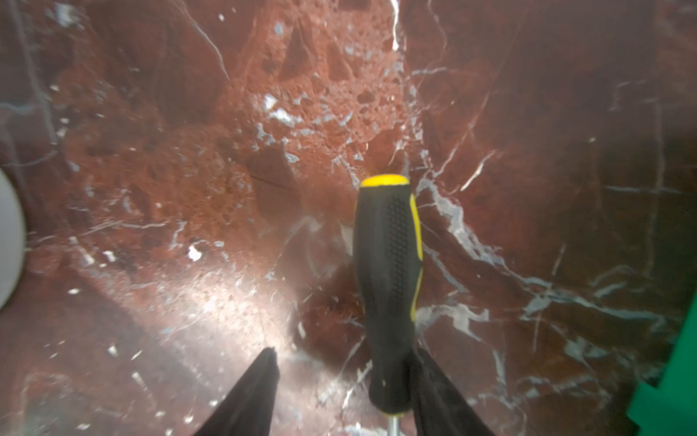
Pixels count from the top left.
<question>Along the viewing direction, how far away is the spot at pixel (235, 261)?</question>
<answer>Maybe 112 millimetres.</answer>
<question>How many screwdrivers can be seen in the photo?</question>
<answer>There is one screwdriver.</answer>
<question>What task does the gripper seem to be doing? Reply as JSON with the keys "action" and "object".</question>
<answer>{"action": "grasping or picking up", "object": "screwdriver"}</answer>
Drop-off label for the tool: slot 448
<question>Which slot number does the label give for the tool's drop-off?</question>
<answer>Slot 448</answer>
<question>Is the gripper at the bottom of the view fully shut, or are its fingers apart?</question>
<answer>The gripper's fingers are apart.</answer>
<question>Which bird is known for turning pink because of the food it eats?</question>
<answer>The flamingo</answer>
